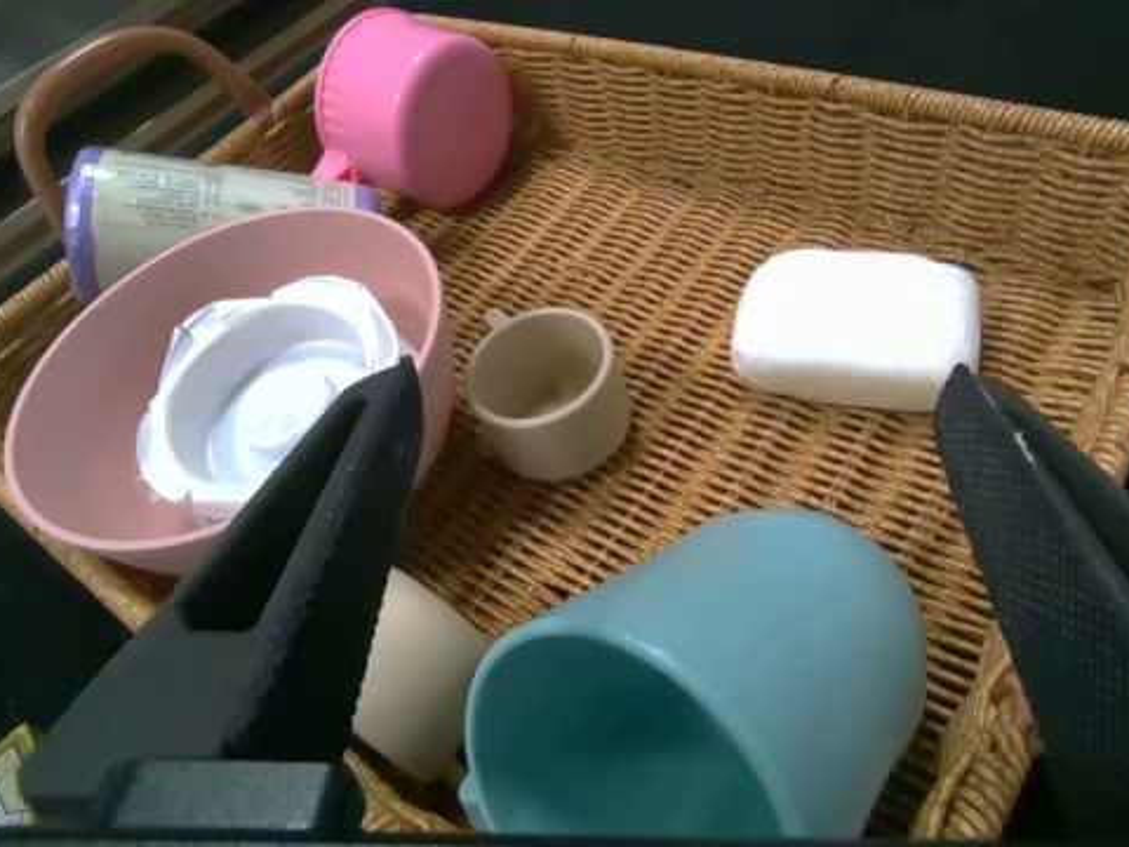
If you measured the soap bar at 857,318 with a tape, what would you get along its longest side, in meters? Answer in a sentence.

End to end, the soap bar at 857,318 spans about 0.083 m.

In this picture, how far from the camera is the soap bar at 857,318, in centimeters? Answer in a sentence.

The estimated depth of the soap bar at 857,318 from the camera is 26.7 cm.

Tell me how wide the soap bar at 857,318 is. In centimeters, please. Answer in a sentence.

To grasp the soap bar at 857,318, the gripper must open about 5.4 cm.

